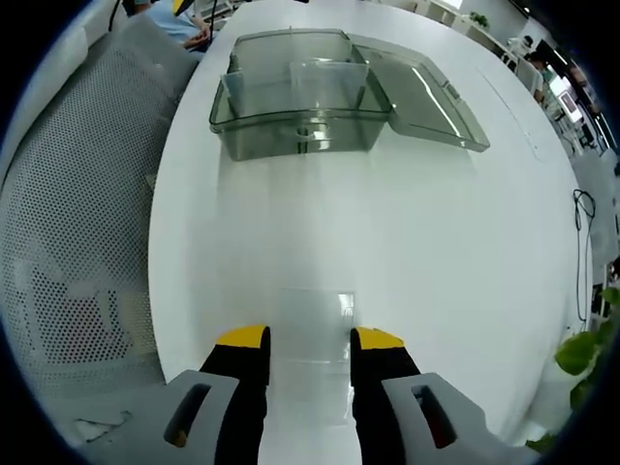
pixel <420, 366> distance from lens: 112 millimetres
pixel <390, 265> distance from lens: 129 millimetres
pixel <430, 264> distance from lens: 129 millimetres
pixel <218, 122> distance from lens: 106 millimetres
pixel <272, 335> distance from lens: 118 millimetres
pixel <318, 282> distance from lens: 126 millimetres
